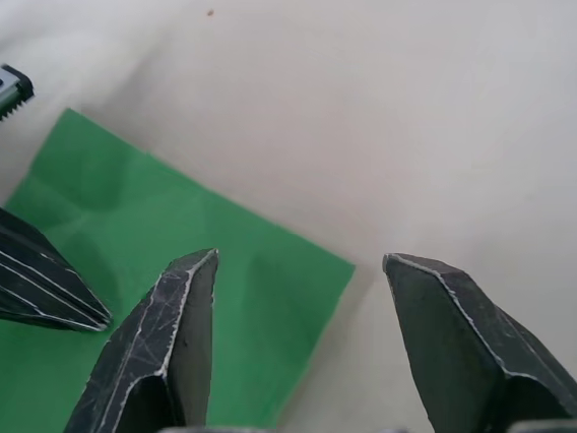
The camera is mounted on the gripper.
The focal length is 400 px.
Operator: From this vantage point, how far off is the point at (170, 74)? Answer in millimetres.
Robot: 194 mm.
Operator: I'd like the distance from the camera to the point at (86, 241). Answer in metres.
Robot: 0.155 m.
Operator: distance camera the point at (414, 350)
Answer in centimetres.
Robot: 8.5 cm.
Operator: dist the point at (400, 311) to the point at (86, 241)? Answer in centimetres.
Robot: 12.3 cm.
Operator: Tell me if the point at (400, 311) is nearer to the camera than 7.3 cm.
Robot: No.
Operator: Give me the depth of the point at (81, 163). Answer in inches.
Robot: 6.8 in.
